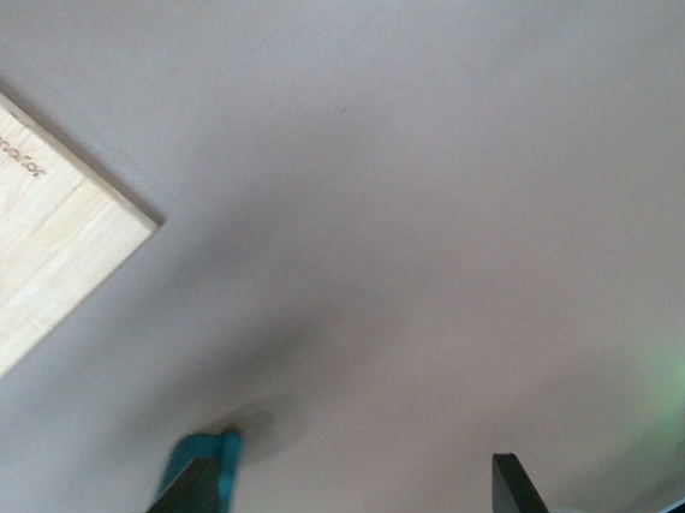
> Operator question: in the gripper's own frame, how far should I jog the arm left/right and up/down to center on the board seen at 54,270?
Left: 270 mm, then up: 49 mm
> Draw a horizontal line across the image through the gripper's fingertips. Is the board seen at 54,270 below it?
No
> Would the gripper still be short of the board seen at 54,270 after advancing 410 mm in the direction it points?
No
